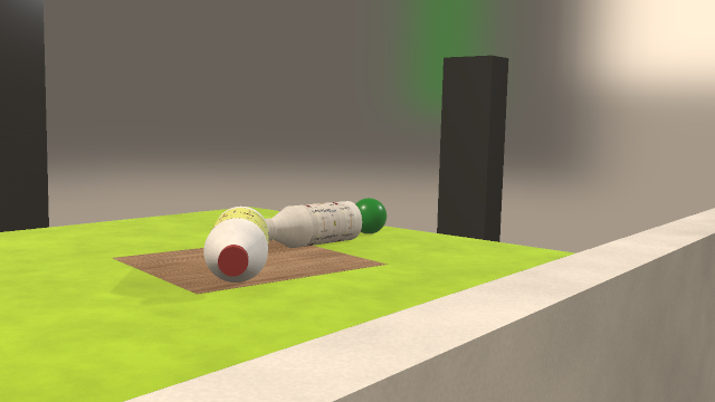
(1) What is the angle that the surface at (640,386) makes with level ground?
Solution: approx. 90°
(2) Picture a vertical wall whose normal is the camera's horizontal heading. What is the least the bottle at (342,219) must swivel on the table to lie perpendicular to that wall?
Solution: approx. 45°
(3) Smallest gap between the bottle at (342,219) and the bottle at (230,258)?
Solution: approx. 0.04 metres
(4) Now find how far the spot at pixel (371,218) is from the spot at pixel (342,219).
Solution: approx. 0.09 metres
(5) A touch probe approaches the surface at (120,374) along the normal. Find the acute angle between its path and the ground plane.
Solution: approx. 90°
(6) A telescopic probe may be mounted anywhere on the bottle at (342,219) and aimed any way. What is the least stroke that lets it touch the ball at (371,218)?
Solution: approx. 0.04 metres
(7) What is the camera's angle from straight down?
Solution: approx. 83°
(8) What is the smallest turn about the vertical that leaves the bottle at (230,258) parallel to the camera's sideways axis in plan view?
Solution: approx. 83°
